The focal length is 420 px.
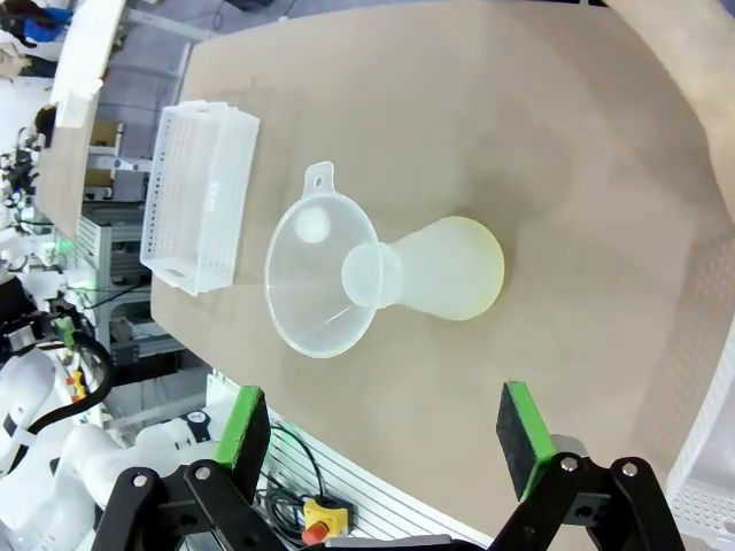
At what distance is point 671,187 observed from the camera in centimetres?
29.7

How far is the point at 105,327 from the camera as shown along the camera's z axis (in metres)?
1.498

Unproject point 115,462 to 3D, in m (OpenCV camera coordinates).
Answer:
(-0.435, 0.305, 0.562)

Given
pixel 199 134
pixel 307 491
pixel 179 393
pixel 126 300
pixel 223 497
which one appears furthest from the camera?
pixel 179 393

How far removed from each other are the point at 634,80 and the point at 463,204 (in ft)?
0.721

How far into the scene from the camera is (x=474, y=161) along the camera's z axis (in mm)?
406

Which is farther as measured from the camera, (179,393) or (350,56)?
(179,393)

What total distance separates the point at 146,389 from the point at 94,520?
256.6cm

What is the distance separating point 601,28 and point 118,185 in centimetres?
363.2

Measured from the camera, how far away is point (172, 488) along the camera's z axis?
0.096m

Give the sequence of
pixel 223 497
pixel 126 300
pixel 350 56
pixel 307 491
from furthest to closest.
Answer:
pixel 126 300 → pixel 307 491 → pixel 350 56 → pixel 223 497

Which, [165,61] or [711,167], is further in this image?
[165,61]

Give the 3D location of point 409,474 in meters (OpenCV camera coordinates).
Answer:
(0.046, 0.236, 0.471)

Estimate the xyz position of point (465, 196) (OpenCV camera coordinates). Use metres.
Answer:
(0.096, -0.087, 0.414)

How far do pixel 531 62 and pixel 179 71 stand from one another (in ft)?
9.298

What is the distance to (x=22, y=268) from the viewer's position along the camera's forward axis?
1.736 metres

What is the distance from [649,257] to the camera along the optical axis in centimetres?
31.5

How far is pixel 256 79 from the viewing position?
1.940 feet

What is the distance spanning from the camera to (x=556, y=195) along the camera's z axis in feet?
1.184

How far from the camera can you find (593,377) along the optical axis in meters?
0.349

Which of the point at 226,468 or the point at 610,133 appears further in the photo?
the point at 610,133

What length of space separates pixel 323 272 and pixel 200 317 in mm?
511

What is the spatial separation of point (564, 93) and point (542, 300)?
8.03 inches
